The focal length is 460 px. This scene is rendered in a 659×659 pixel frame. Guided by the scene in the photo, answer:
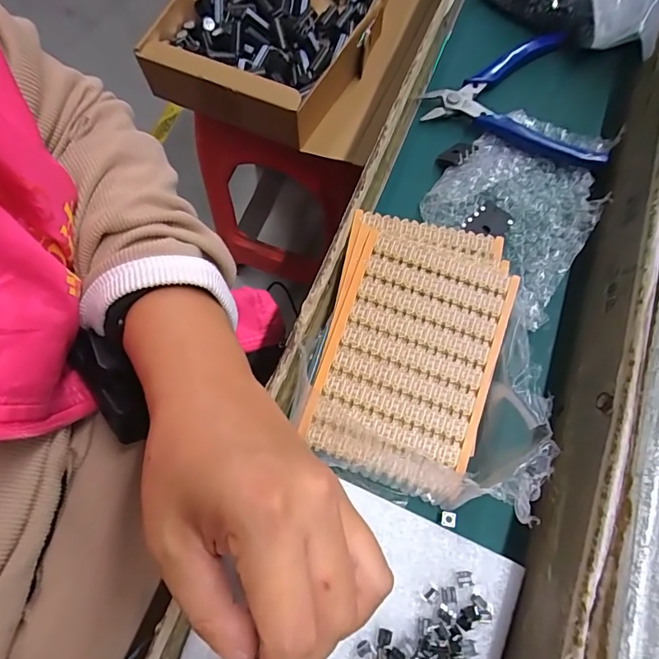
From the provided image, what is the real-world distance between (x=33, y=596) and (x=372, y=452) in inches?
7.78

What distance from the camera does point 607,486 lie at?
183 mm

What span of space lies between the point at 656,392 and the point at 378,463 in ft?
0.408

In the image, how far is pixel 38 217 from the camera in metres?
0.193

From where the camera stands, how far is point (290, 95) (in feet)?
1.752

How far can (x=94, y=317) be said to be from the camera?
0.234 metres

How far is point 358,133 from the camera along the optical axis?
58.1cm

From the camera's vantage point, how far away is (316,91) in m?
0.570

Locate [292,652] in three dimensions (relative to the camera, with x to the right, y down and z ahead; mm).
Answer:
(-11, 97, 139)

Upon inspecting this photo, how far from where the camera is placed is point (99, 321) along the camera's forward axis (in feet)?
0.766

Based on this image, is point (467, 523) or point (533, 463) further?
point (467, 523)

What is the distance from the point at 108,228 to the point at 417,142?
21.3cm

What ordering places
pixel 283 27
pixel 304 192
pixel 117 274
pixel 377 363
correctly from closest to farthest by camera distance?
pixel 117 274 < pixel 377 363 < pixel 283 27 < pixel 304 192

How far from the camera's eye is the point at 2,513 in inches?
7.62

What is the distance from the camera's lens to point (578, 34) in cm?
33.1

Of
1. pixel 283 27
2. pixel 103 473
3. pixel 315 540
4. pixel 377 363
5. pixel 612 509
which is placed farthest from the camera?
pixel 283 27

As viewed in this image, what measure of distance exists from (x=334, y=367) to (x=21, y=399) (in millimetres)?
139

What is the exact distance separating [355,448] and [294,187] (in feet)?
3.063

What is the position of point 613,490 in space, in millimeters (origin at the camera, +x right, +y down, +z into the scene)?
(111, 63, 181)

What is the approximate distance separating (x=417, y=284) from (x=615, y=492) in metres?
0.130

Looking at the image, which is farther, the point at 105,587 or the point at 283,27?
the point at 283,27

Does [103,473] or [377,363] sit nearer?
[377,363]

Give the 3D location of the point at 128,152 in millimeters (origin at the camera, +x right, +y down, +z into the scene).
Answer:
(-113, -99, 259)
